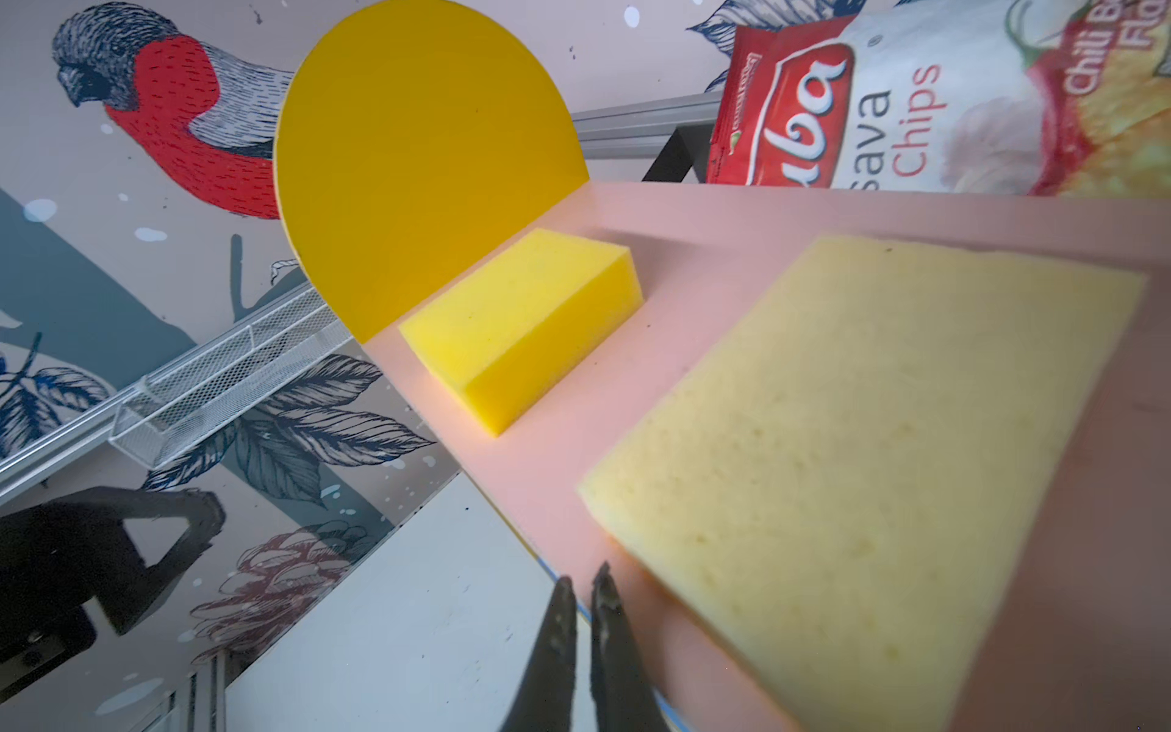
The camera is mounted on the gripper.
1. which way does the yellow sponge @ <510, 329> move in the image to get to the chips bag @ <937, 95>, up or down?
up
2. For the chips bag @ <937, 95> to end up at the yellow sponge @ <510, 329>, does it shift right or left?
left
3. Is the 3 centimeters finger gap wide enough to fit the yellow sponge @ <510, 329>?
no
